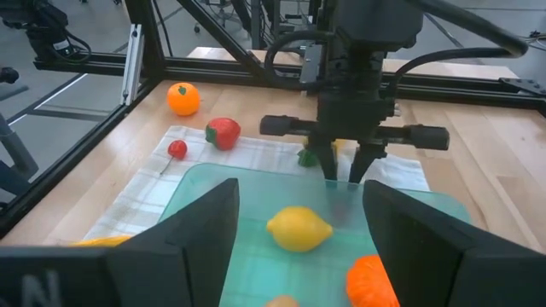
> In a mirrored, selfie-style preview of this shot, which way from the orange located at (182, 94) is the lemon located at (299, 228): left or right? Return JSON.
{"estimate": "left"}
> In a nearest-first ordering of the orange located at (182, 94) and the lemon located at (299, 228) by distance from the camera, would placing the lemon located at (299, 228) second be correct or wrong? Return JSON.
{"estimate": "wrong"}
> Reading the picture upward from its lower edge, which comes last, the orange located at (182, 94) or the lemon located at (299, 228)? Return JSON.
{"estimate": "the orange"}
> If you stuck a marker halfway between the lemon located at (299, 228) and the orange located at (182, 94), which side of the marker would the orange located at (182, 94) be on, right or left? Return JSON.
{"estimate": "left"}
